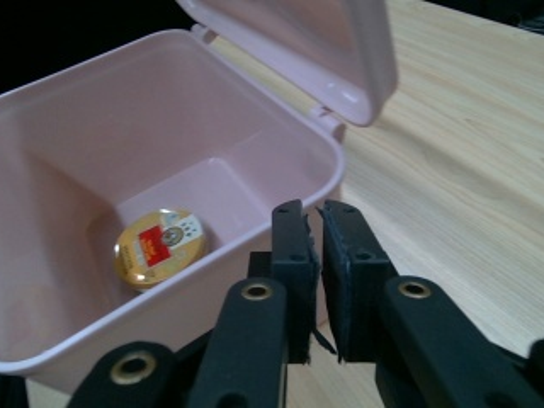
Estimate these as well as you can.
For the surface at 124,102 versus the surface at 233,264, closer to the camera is the surface at 233,264.
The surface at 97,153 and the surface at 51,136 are 3.6 cm apart.
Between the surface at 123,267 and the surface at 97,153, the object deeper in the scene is the surface at 97,153.
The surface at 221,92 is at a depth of 28.4 cm.
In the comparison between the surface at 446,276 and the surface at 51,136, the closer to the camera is the surface at 446,276.
